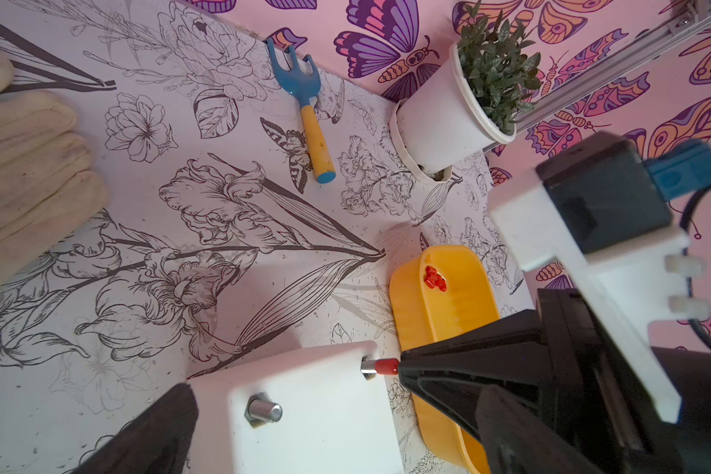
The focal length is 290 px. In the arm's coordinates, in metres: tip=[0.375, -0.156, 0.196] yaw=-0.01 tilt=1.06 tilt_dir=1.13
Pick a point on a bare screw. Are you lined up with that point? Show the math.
Bare screw: pixel (264, 409)
Where the gripper would land if lowered straight down: (251, 397)
Gap right in the picture ≈ 0.003 m
Gap up in the picture ≈ -0.005 m
Picture right, in the arm's axes = (cos(yaw), sin(yaw)) = (cos(-0.01), sin(-0.01)) = (1.000, -0.010)
Picture up, in the arm's axes = (-sin(yaw), cos(yaw)) = (0.010, 1.000)
Move = gap right × picture right + gap up × picture up = 0.003 × (1.000, -0.010) + (-0.005) × (0.010, 1.000) = (0.003, -0.005) m
Target = tip + move = (0.375, -0.156) + (0.003, -0.005) = (0.378, -0.161) m
Distance to move = √(0.003² + (-0.005)²) = 0.006 m
Lined up (within 0.02 m)? 0.006 < 0.02, so yes
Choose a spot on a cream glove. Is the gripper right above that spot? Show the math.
Cream glove: pixel (4, 163)
Where the gripper would land if lowered straight down: (251, 397)
Gap right in the picture ≈ -0.152 m
Gap up in the picture ≈ 0.132 m
Picture right, in the arm's axes = (cos(yaw), sin(yaw)) = (cos(-0.01), sin(-0.01)) = (1.000, -0.010)
Picture up, in the arm's axes = (-sin(yaw), cos(yaw)) = (0.010, 1.000)
Move = gap right × picture right + gap up × picture up = -0.152 × (1.000, -0.010) + 0.132 × (0.010, 1.000) = (-0.151, 0.134) m
Target = tip + move = (0.375, -0.156) + (-0.151, 0.134) = (0.224, -0.022) m
Distance to move = √((-0.151)² + 0.134²) = 0.202 m
Lined up (within 0.02 m)? 0.202 ≥ 0.02, so no
